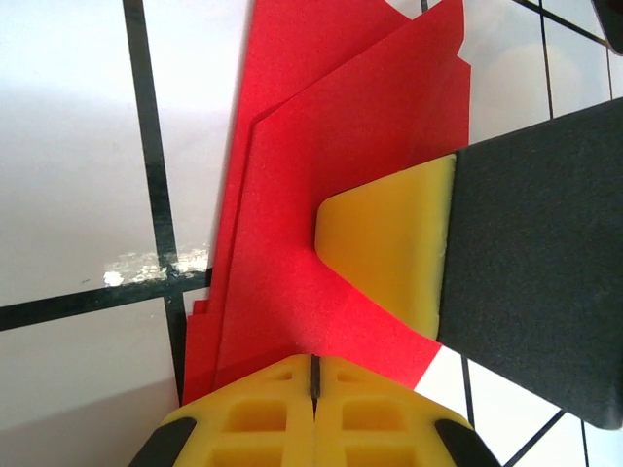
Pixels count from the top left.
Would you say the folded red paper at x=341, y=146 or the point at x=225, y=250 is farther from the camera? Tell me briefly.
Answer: The folded red paper at x=341, y=146 is the farther one.
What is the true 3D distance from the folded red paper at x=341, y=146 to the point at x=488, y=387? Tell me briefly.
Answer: They're about 112mm apart.
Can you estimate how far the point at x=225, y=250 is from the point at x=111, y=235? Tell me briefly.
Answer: Roughly 23mm in a straight line.
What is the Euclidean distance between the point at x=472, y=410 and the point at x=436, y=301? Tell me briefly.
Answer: Roughly 95mm.
